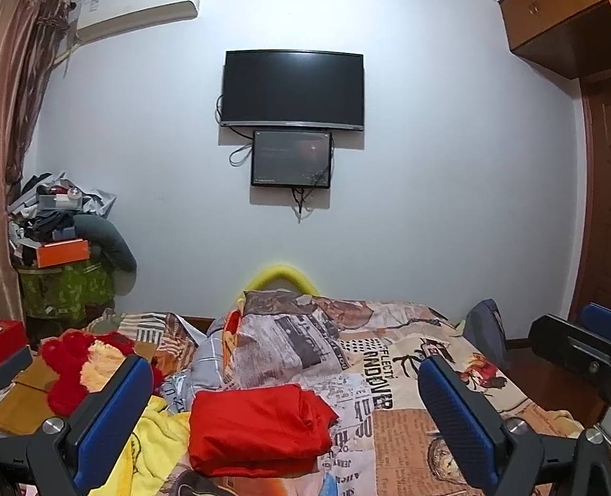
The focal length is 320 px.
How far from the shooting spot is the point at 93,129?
59.64 inches

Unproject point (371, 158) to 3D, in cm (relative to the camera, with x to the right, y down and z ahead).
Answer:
(34.7, -46.9, 159.9)

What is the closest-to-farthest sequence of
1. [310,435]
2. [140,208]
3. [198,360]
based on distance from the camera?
[310,435] → [198,360] → [140,208]

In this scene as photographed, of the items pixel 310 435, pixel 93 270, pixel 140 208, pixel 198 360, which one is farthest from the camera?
pixel 140 208

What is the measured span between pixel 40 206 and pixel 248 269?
121.9cm

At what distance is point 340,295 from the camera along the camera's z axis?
1.708 metres

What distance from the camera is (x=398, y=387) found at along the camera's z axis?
23.69 inches

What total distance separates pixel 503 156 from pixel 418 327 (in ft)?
4.555

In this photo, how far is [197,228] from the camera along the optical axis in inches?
64.18

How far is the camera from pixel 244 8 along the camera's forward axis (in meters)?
1.432

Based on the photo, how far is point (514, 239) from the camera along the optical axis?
1691 millimetres

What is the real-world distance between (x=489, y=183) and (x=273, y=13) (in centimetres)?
157.4

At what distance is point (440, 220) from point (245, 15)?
5.241 feet

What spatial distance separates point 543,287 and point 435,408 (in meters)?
2.318

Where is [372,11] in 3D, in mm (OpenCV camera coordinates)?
(409, -1379, 1455)

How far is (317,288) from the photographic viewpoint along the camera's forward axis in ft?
5.570

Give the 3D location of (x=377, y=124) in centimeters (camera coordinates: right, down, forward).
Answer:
(38.3, -65.3, 157.0)

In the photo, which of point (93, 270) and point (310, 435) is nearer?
point (310, 435)

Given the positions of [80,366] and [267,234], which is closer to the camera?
[80,366]

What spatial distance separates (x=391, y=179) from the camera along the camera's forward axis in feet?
5.310

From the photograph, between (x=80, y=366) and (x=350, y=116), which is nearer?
(x=80, y=366)

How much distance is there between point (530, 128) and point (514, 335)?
1.379 m

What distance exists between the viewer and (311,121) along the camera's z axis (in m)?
1.495
